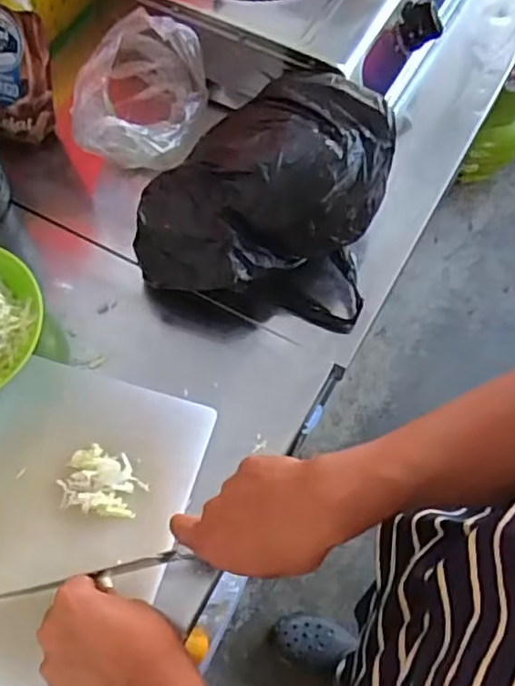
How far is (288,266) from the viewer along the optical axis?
2.088 feet

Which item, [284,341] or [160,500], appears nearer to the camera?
[160,500]

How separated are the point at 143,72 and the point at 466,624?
62.4 cm

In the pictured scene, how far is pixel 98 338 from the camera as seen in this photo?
0.635m

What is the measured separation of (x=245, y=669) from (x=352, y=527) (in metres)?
0.917

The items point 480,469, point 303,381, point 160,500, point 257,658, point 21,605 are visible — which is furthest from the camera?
point 257,658

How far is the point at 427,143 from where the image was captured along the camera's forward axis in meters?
0.855

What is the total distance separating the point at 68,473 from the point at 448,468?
0.330 m

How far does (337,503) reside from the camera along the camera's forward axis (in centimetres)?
41.1

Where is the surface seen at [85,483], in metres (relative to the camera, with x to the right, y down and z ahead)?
(-0.154, 0.125, 0.558)

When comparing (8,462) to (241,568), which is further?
(8,462)

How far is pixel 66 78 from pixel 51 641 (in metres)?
0.680

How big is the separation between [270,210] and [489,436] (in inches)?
11.24

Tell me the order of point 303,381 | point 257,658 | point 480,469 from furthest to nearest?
point 257,658, point 303,381, point 480,469

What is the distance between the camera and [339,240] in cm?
61.9

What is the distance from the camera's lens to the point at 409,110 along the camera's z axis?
830 mm

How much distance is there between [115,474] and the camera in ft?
1.842

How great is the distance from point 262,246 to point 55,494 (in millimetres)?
295

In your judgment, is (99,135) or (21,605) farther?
(99,135)

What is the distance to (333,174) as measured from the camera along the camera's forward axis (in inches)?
23.52

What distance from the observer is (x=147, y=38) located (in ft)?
2.239

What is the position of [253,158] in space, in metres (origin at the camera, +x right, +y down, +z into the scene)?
(-0.005, -0.168, 0.593)

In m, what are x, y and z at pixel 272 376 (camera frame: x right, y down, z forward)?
(0.013, 0.034, 0.630)
